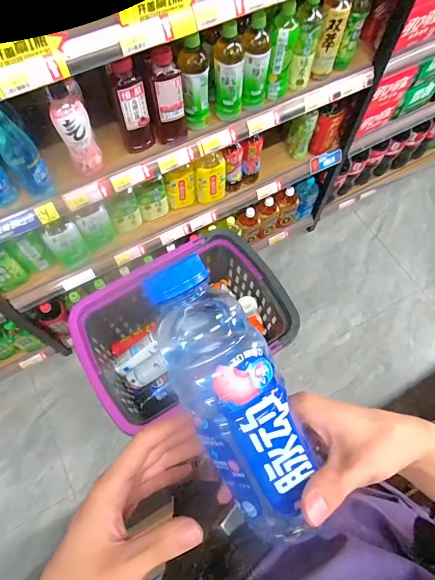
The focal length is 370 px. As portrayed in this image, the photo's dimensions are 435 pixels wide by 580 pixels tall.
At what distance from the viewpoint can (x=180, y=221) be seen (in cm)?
119.9

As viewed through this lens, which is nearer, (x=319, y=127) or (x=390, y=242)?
(x=319, y=127)

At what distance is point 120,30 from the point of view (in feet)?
1.963

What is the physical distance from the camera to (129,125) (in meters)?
0.795

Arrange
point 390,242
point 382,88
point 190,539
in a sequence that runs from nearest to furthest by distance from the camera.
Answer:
1. point 190,539
2. point 382,88
3. point 390,242

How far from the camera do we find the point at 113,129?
2.752 ft

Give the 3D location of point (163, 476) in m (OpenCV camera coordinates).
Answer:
(-0.051, 0.175, 0.349)

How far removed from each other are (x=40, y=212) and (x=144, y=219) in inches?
14.27

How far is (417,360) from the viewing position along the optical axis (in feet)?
5.113

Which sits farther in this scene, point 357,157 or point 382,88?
point 357,157

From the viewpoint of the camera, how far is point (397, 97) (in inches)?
47.99

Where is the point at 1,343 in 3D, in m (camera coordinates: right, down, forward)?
(-0.736, 0.184, 1.269)

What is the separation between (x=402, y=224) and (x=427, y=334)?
586mm

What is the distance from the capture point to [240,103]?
900mm

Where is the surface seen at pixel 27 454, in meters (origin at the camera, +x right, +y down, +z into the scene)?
(-0.702, 0.607, 1.374)

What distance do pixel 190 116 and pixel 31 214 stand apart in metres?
0.422

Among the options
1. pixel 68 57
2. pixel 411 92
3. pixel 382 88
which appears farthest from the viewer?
pixel 411 92

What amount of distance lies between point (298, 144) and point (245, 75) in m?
0.425

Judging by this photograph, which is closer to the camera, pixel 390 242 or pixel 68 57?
pixel 68 57

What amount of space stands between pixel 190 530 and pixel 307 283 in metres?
1.567

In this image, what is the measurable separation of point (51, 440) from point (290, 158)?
53.12 inches

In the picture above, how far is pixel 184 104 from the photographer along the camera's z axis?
83.7 centimetres

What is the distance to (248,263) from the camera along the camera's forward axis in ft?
3.880
